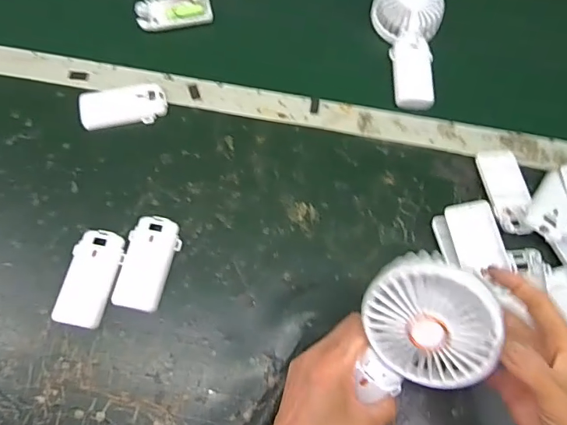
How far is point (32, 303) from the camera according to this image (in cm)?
43.0

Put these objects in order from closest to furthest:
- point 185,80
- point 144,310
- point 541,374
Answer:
point 541,374 < point 144,310 < point 185,80

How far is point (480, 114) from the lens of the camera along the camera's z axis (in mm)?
940

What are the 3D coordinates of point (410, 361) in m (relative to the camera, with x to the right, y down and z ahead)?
(0.089, 0.104, 0.309)

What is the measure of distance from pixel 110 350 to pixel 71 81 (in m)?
0.326

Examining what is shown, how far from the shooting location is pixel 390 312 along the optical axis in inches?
11.85

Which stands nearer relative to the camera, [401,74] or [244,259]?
[244,259]

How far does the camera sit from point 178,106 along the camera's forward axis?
20.76 inches

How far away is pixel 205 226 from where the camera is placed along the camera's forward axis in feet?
1.542

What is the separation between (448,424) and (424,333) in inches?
6.61

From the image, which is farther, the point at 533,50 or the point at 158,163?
the point at 533,50

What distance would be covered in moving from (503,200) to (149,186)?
384 millimetres

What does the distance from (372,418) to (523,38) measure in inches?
31.04

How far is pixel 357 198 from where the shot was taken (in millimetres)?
489

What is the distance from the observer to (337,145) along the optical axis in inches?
20.33

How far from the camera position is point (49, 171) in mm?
489

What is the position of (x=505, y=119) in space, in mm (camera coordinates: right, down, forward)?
(454, -190, 907)

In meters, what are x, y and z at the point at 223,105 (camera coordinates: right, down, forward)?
(-0.072, -0.128, 0.531)

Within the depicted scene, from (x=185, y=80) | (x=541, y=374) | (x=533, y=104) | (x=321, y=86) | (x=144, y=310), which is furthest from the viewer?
(x=533, y=104)

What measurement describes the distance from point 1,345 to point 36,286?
0.195 feet

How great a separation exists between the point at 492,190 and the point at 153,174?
14.68 inches

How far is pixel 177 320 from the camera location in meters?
0.431
